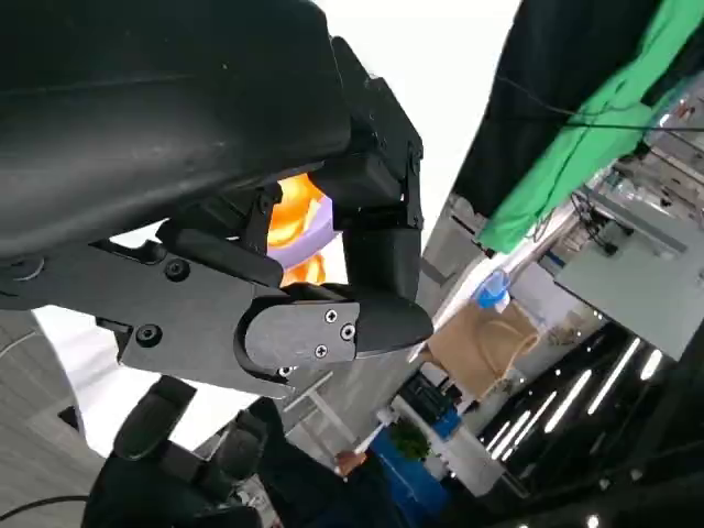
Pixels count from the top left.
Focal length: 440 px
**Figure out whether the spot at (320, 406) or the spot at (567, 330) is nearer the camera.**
That would be the spot at (320, 406).

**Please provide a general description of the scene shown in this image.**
A black and grey robotic hand dominates the left side of the view, in front of a bright white surface, with an orange and purple item visible between its fingers. The background is a tilted view of a cluttered indoor workspace with grey flooring, assorted equipment and a dark ceiling with strip lights. A second black robotic hand appears near the lower left, and part of a person is visible near the bottom.

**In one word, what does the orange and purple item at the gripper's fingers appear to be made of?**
Unclear

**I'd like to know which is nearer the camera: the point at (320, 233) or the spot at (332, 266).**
It's the point at (320, 233).

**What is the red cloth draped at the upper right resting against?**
The cloth is green, not red; it lies against black material.

